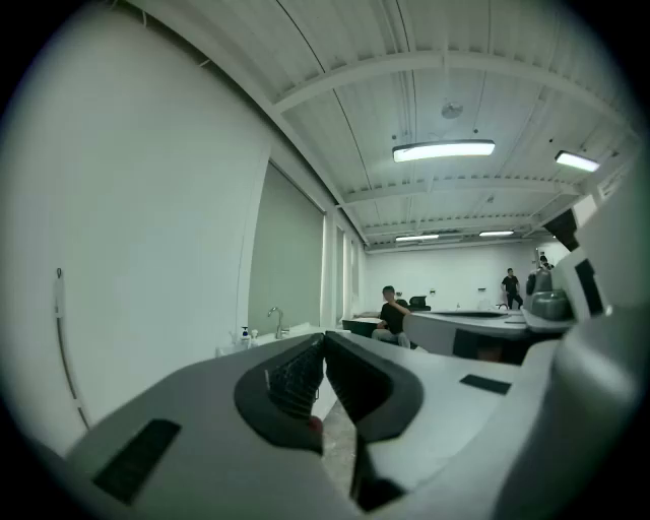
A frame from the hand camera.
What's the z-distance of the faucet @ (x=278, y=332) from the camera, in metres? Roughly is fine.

1.11m.

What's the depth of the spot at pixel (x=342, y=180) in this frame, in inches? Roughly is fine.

88in.

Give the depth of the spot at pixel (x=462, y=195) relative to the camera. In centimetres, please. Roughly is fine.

219cm.

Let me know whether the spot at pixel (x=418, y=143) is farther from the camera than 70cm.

Yep.

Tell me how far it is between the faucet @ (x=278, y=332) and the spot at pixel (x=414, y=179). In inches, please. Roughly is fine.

106in.

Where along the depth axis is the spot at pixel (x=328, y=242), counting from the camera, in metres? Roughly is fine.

2.52m.

